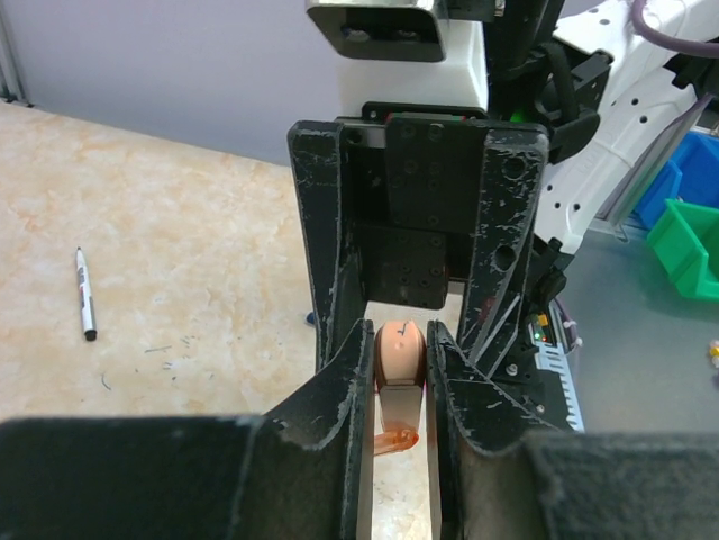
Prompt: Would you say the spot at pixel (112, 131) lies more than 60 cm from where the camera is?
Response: yes

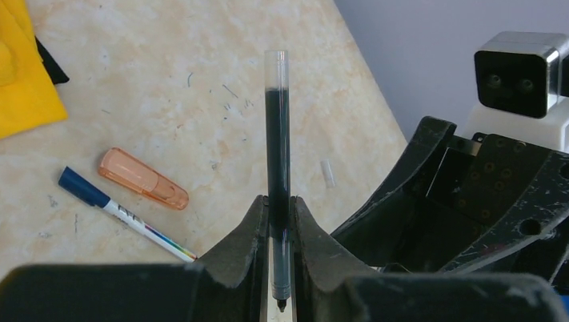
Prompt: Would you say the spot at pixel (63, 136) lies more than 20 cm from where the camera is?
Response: yes

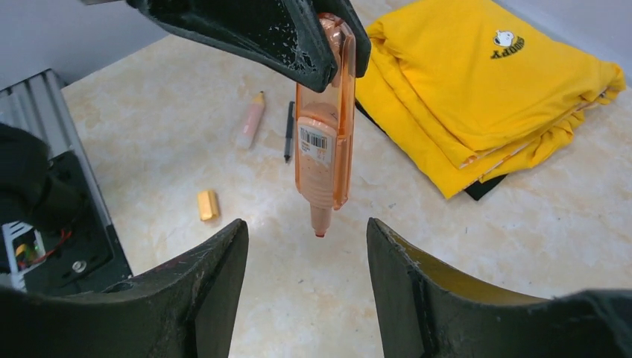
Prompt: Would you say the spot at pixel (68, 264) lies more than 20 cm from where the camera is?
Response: yes

